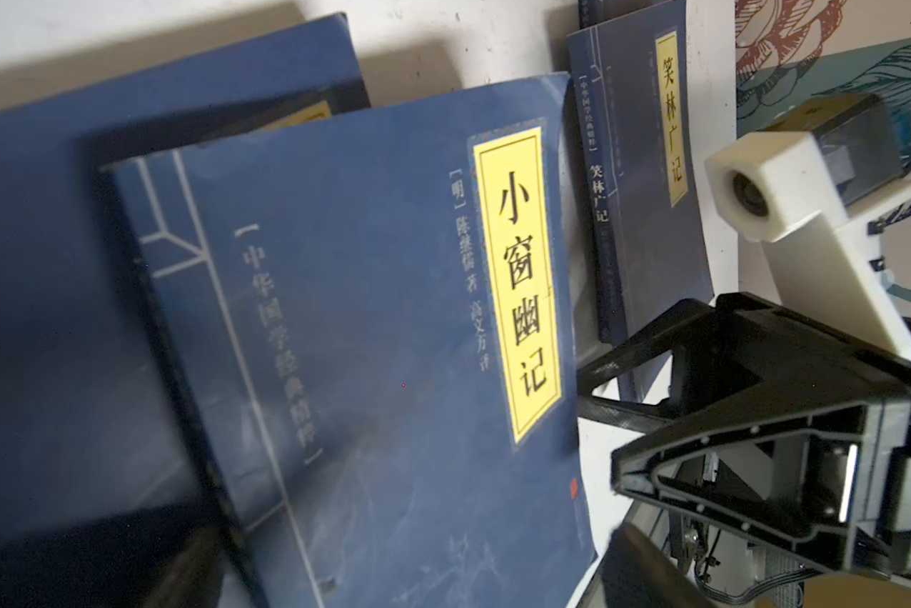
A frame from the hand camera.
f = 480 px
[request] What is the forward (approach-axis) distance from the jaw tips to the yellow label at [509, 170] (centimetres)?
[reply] 8.2 centimetres
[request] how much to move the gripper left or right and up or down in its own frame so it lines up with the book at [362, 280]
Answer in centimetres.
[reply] 1.0 centimetres left, then 3.6 centimetres up
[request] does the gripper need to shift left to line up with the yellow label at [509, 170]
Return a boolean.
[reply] false
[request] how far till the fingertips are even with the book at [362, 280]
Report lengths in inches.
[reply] 1.5 inches
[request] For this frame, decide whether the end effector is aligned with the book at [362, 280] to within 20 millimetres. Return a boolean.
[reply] false
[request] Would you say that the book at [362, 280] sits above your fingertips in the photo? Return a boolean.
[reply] true
